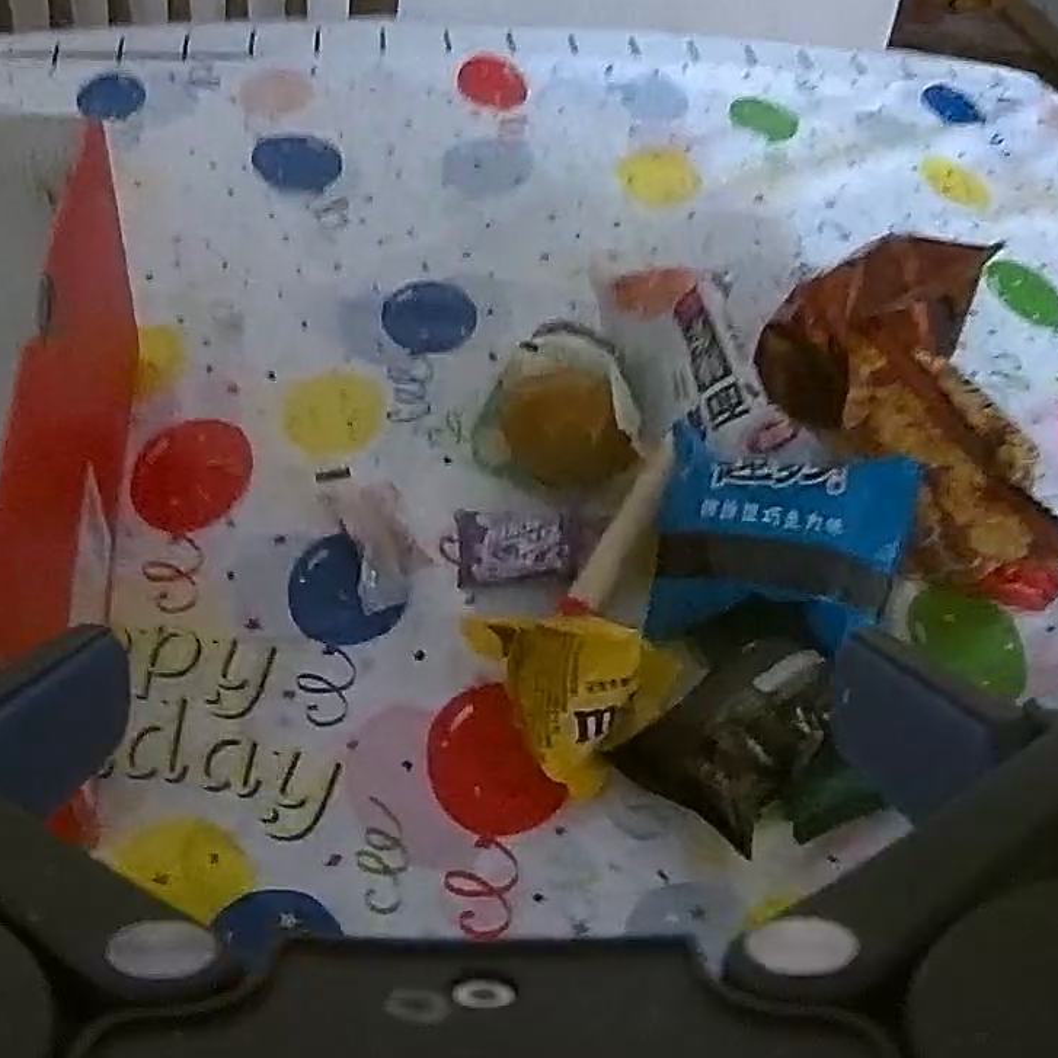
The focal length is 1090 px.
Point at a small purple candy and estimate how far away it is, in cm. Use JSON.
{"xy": [510, 547], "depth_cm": 34.3}
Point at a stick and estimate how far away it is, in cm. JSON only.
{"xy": [627, 530], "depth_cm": 33.8}
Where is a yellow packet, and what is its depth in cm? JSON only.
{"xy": [584, 691], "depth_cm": 28.4}
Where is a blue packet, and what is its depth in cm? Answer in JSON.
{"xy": [789, 530], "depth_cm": 30.5}
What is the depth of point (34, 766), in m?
0.10
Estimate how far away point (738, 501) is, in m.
0.31
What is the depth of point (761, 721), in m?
0.28
